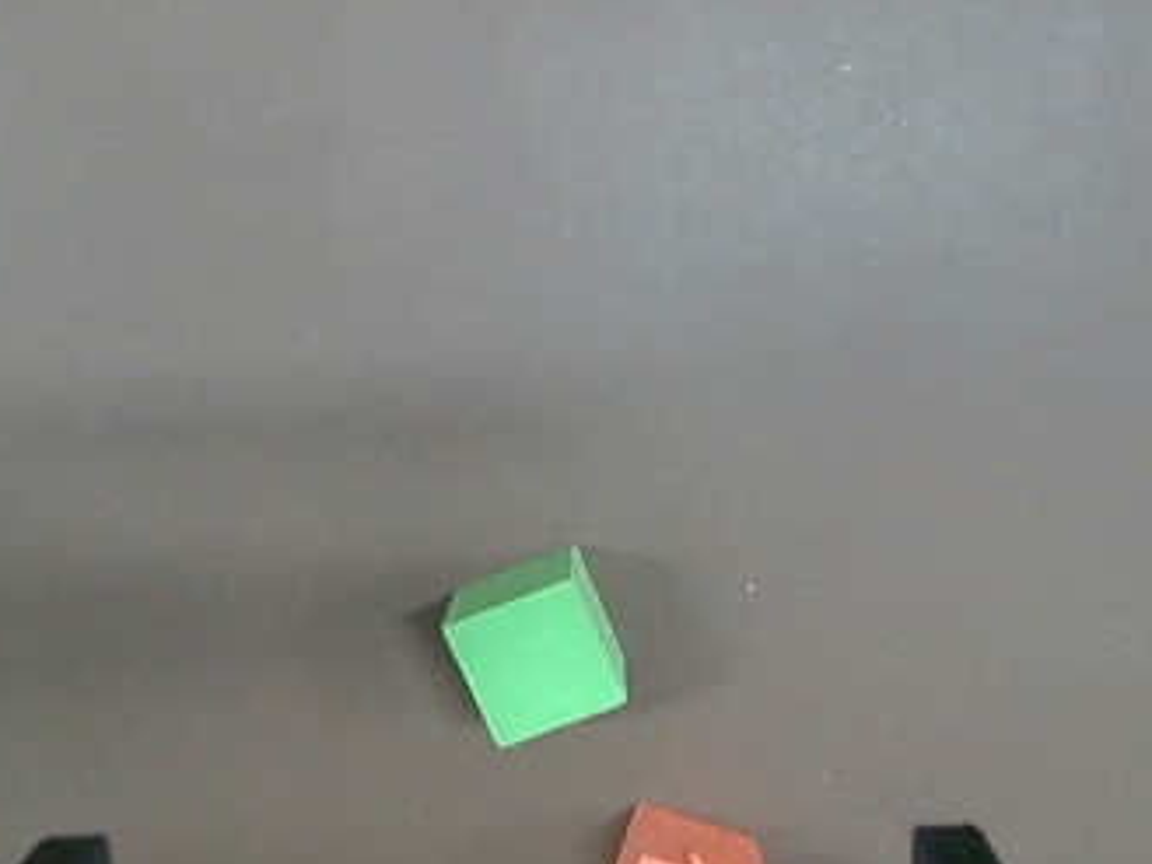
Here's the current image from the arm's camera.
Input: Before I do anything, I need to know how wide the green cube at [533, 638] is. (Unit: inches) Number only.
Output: 2.6
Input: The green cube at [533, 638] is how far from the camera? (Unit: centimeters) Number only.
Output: 57.2
